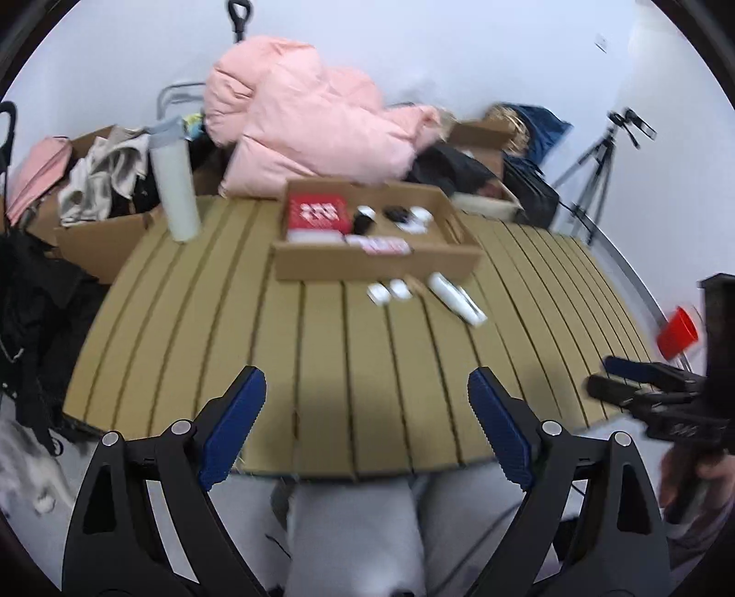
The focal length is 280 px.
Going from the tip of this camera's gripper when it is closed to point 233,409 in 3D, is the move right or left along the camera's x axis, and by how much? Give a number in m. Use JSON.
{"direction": "left", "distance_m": 0.043}

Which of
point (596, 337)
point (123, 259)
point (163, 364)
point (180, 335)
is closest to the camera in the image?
point (163, 364)

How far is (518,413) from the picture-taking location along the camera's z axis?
0.242 ft

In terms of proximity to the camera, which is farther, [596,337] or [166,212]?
[596,337]

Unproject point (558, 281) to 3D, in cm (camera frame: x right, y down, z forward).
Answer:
(42.7, -2.5, 52.0)

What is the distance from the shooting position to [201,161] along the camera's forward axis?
2.034 feet

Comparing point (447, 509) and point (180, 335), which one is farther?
point (180, 335)

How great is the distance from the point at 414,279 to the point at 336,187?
0.24 m

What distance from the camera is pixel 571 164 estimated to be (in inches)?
41.26

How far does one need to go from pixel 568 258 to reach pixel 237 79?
3.120 feet

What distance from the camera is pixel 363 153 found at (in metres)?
0.50

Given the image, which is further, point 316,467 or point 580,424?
point 580,424

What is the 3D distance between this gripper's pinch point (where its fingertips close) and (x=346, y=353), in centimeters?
21.5

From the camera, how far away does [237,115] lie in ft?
1.76

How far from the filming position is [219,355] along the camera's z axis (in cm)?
30.8

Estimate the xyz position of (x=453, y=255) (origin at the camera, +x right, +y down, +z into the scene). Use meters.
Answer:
(0.131, -0.056, 0.403)

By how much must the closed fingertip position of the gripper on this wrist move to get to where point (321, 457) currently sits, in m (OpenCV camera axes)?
(-0.043, 0.131, 0.118)

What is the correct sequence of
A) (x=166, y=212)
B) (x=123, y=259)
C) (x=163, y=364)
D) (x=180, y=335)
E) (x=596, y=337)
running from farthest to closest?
1. (x=123, y=259)
2. (x=596, y=337)
3. (x=166, y=212)
4. (x=180, y=335)
5. (x=163, y=364)

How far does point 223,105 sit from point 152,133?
0.32m

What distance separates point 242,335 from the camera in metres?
0.33

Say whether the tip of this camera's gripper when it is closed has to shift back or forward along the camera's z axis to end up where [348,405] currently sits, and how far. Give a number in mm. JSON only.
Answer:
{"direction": "forward", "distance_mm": 165}

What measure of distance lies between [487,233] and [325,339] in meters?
0.45

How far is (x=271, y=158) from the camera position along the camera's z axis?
478mm

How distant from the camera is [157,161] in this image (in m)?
0.31

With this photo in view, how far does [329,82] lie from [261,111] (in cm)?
18.6

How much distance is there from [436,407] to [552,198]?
91.3 cm

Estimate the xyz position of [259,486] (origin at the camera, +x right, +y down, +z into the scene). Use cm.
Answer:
(-27.5, 50.6, 57.5)
